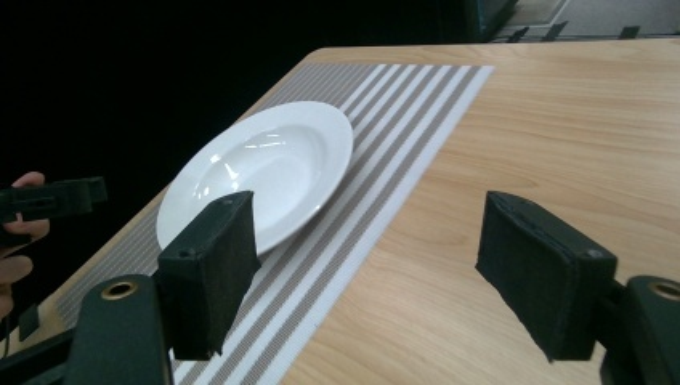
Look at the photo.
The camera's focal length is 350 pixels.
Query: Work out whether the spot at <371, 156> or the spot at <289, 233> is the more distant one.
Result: The spot at <371, 156>
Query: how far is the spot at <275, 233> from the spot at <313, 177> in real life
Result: About 8 centimetres
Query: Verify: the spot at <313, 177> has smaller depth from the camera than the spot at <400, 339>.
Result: No
